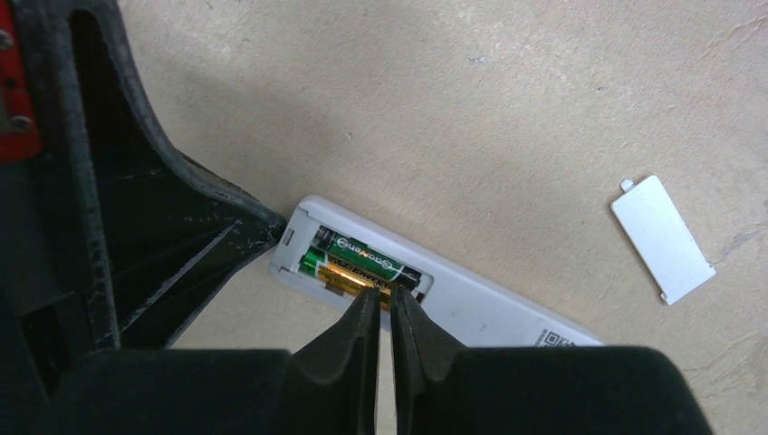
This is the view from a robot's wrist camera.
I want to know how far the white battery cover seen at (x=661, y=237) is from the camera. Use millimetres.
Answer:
179 mm.
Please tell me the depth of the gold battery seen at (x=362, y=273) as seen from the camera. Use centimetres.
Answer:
15.6 cm.
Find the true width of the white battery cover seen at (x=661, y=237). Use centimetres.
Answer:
2.5 cm.
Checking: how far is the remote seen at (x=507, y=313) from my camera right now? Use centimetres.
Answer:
16.3 cm.
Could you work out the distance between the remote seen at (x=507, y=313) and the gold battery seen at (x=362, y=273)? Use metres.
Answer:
0.062 m.
